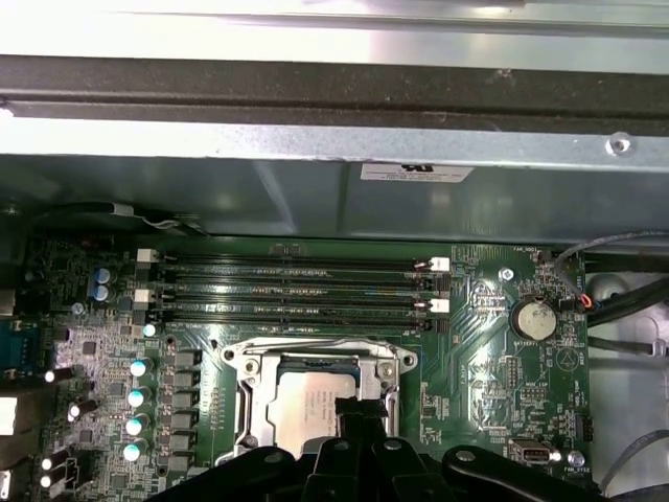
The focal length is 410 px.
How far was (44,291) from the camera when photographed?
216 millimetres

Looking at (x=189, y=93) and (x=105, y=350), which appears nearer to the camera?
(x=189, y=93)

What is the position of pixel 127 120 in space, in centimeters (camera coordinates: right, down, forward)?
(-3.8, -2.5, 7.6)

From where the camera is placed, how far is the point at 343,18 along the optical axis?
0.255 meters

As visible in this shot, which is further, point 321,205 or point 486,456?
point 321,205

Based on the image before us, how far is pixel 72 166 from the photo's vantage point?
0.132 metres

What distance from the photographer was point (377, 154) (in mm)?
76

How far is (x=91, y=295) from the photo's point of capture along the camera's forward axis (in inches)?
8.68

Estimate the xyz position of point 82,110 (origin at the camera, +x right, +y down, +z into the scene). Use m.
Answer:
(-0.047, -0.027, 0.076)

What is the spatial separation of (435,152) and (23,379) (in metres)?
0.239

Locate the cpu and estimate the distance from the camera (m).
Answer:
(308, 402), 0.207 m

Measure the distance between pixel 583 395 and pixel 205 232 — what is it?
0.219m

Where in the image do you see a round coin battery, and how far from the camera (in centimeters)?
(533, 317), 21.4 centimeters

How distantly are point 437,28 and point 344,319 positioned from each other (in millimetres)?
186

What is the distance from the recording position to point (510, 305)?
0.723 feet

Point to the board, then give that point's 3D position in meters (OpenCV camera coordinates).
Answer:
(481, 357), at (0.078, 0.053, 0.217)

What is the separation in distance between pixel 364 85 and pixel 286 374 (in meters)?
0.164

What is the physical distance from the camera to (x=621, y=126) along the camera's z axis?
7.6 centimetres

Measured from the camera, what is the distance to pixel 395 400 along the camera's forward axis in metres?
0.209

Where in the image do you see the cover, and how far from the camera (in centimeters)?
(252,366), 21.1 centimeters
